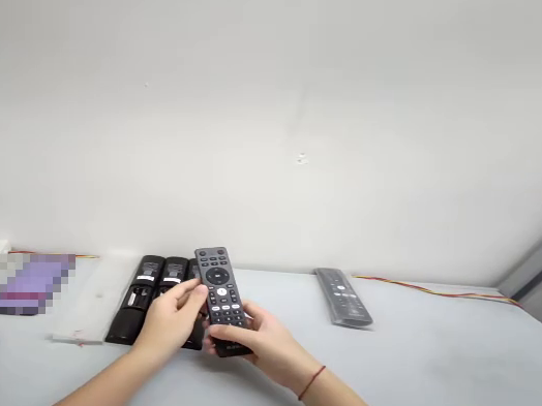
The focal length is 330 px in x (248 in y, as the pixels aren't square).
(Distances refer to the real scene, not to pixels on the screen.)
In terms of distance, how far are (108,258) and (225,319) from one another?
28.8cm

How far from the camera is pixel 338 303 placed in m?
0.526

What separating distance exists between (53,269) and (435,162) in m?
0.753

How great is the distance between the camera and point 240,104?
0.629 m

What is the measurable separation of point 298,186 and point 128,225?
328mm

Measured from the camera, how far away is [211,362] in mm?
361

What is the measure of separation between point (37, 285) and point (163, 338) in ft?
0.900

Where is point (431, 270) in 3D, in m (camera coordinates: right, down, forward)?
(0.297, 0.177, 0.715)

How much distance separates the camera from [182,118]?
0.590m

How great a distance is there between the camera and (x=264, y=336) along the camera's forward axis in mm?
332

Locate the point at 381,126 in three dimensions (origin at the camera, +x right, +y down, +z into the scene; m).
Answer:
(0.196, -0.186, 0.725)

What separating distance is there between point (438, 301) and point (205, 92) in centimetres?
63.0

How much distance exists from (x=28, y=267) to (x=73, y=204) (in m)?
0.161

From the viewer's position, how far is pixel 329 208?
0.667m

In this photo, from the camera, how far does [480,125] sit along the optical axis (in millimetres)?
789

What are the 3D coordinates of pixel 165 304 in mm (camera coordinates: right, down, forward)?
(-116, 150, 339)

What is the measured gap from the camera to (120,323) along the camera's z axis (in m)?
0.386

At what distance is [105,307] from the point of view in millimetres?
397
